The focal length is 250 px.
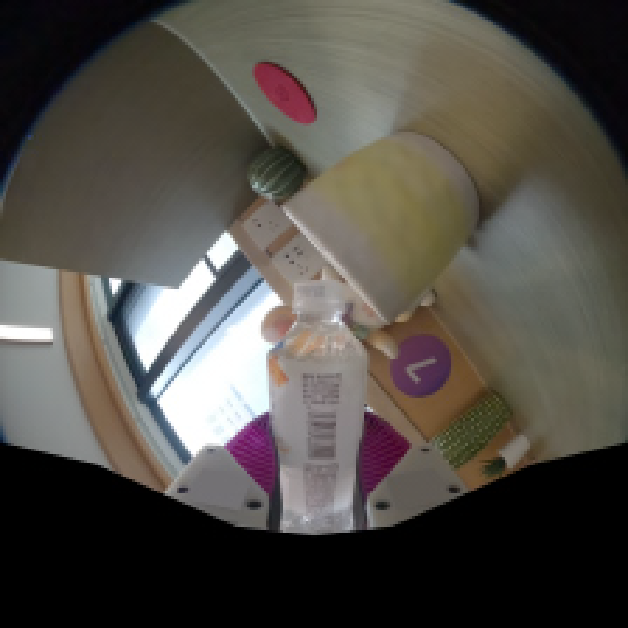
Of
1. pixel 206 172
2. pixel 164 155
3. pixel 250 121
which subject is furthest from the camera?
pixel 206 172

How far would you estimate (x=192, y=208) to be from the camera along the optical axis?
0.393 metres

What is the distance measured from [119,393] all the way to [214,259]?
103.7cm

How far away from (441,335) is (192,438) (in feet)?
5.223

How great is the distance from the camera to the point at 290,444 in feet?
0.358

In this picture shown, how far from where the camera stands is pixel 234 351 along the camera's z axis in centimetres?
126.3

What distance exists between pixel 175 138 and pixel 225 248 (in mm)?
968

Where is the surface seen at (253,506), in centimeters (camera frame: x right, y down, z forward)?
(-2.2, 6.8, 6.4)

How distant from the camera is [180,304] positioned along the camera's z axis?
4.320 ft

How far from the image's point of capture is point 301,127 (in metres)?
0.211

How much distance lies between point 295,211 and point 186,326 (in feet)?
4.216

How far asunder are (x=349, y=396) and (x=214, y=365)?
1.354 metres

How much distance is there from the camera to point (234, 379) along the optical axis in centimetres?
125.0

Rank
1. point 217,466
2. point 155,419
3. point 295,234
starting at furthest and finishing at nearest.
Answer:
1. point 155,419
2. point 295,234
3. point 217,466

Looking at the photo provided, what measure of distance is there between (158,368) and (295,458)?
1.518 metres

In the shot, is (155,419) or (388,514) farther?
(155,419)

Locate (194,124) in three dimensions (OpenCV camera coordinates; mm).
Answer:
(-180, -283, 248)

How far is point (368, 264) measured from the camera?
0.329ft

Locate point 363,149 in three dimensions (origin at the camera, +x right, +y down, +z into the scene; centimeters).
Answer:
(2.6, -8.7, 10.8)

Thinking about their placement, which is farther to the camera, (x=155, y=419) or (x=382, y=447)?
(x=155, y=419)

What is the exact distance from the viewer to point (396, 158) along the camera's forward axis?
96mm

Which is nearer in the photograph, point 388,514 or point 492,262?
point 388,514

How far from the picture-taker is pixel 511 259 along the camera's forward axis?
0.105 m
